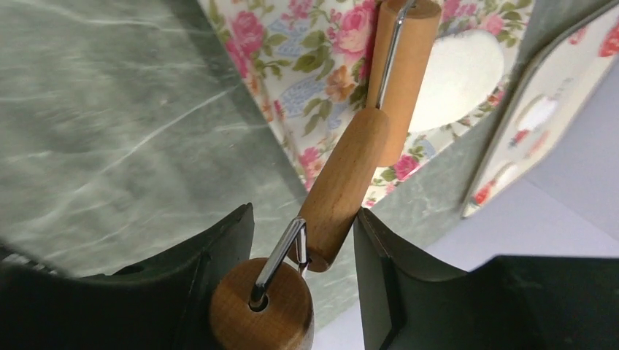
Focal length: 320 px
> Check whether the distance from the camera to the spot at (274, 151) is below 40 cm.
Yes
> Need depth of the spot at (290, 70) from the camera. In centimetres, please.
16.0 cm
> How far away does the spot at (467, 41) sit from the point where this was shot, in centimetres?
20.6 cm
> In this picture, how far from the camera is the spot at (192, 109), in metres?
0.147 m
